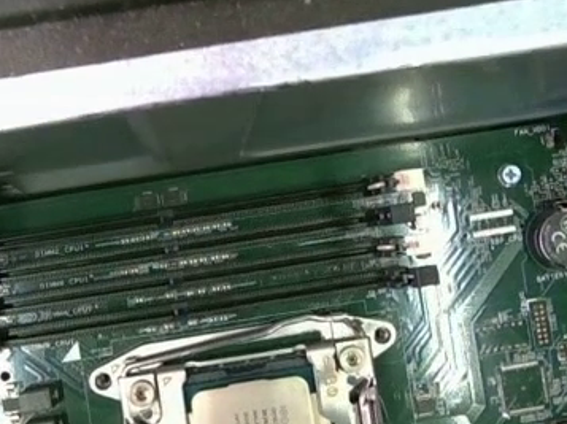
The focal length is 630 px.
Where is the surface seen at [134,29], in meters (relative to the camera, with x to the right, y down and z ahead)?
(-0.015, -0.018, 0.062)

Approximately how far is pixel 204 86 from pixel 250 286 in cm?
15.1

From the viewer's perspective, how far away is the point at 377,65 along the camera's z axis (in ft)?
0.213

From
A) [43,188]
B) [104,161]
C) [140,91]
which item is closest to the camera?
[140,91]

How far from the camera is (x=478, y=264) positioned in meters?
0.220

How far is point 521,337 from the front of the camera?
0.722 feet

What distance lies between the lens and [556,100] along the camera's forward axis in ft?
0.635

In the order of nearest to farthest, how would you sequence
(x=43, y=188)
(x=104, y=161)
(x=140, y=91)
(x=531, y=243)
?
(x=140, y=91)
(x=104, y=161)
(x=43, y=188)
(x=531, y=243)

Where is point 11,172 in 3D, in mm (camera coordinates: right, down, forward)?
(-80, -12, 179)

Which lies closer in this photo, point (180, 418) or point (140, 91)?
point (140, 91)

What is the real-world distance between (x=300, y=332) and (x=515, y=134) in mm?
101

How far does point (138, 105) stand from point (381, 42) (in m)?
0.025

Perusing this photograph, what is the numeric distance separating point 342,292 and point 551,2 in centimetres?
15.3

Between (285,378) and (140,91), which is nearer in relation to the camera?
(140,91)

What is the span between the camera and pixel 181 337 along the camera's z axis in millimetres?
205

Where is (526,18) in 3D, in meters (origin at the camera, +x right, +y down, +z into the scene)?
(0.025, -0.020, 0.067)

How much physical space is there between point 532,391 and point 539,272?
4.1 centimetres

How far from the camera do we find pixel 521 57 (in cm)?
7.0

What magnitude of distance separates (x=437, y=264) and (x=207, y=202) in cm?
8.1

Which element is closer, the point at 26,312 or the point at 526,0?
the point at 526,0

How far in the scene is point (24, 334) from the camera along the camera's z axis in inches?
7.81

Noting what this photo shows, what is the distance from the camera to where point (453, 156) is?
0.723ft

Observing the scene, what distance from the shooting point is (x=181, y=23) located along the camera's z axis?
0.062 m
